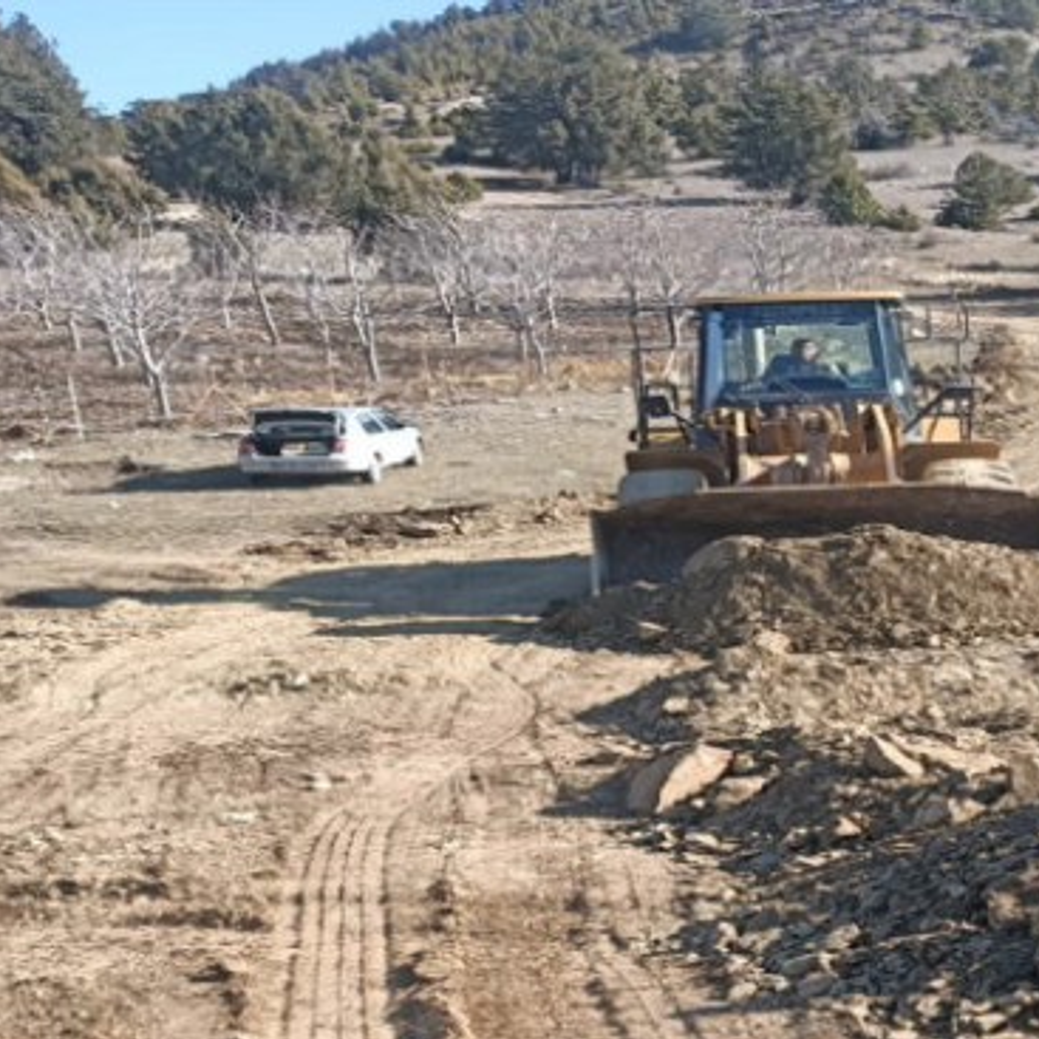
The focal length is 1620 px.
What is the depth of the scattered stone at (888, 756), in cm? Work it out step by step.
Endpoints: (862, 738), (923, 775)
True span ≈ 35.3 cm
Apparent span = √((923 - 862)² + (775 - 738)²) = 71 px
Depth = focal length · true span / apparent span = 1620 · 35.3 / 71 = 805.4 cm
